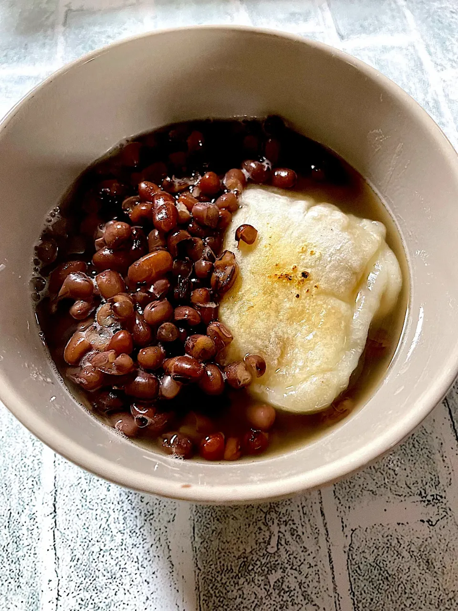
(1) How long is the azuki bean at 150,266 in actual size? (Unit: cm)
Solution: 1.2 centimeters
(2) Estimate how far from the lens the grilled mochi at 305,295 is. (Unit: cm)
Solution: 21.1 centimeters
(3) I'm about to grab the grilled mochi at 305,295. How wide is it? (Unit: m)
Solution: 0.056 meters
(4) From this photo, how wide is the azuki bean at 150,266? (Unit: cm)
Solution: 0.7 centimeters
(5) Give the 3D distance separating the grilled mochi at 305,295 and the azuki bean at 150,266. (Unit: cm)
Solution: 4.1 centimeters
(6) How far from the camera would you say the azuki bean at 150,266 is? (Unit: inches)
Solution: 8.4 inches
